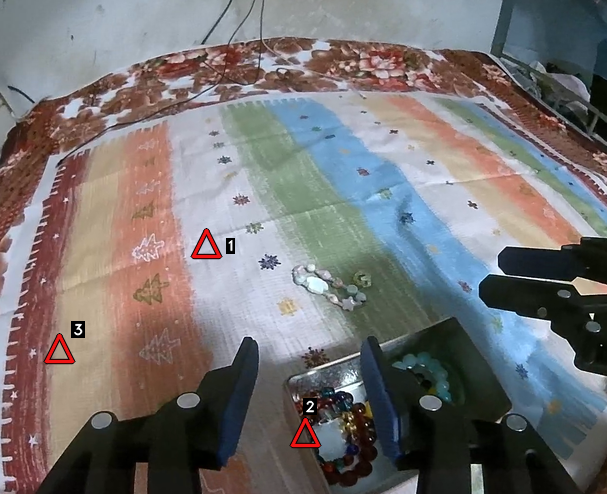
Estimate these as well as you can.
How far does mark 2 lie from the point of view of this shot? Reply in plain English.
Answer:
Roughly 0.151 m from the viewpoint.
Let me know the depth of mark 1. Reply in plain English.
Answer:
Roughly 0.340 m.
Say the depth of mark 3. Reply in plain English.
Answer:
I'd say 0.230 m.
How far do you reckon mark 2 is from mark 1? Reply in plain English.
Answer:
Around 0.247 m.
